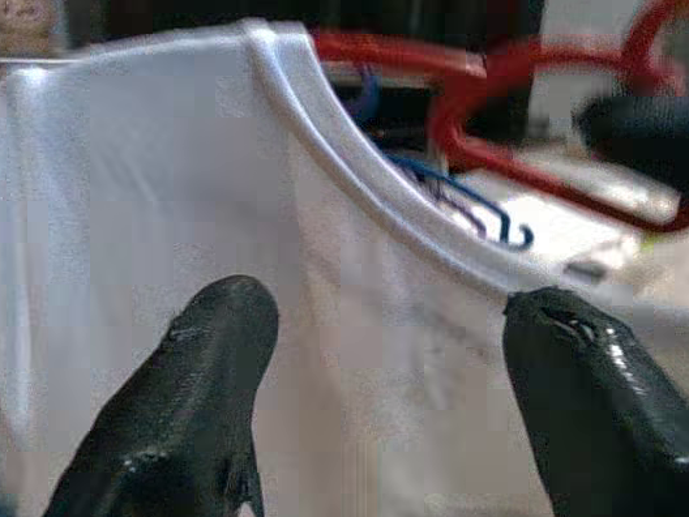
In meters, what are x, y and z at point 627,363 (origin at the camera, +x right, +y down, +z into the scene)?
(0.038, 0.014, 0.070)

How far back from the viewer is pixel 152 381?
6.7 centimetres

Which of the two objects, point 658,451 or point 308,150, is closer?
point 658,451

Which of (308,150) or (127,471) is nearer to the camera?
(127,471)

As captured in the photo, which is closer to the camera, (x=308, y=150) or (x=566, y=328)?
(x=566, y=328)

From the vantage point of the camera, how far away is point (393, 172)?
17.8cm

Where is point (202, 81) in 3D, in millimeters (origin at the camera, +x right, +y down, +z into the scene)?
(-48, -60, 181)

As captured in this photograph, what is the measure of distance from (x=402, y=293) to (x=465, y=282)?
0.024m

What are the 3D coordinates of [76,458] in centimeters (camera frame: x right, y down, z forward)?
(-3.1, 2.3, 6.0)

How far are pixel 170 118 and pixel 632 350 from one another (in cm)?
17.0

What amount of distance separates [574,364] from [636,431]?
13mm

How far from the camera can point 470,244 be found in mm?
178

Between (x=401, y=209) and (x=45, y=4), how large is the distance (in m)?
1.199

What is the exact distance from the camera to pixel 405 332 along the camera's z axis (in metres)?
0.201

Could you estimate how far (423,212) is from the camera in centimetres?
17.9

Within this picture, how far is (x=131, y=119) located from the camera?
0.640ft

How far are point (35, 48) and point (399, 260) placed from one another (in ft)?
3.875

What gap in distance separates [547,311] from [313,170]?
115 mm

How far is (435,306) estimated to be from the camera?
0.637 feet

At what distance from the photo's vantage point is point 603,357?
0.071 meters

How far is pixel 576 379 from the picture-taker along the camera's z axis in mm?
72
